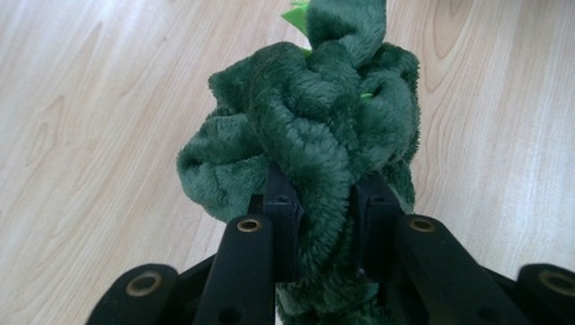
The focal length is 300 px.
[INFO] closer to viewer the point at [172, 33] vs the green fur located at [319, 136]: green fur located at [319, 136]
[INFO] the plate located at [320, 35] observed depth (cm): Not in frame.
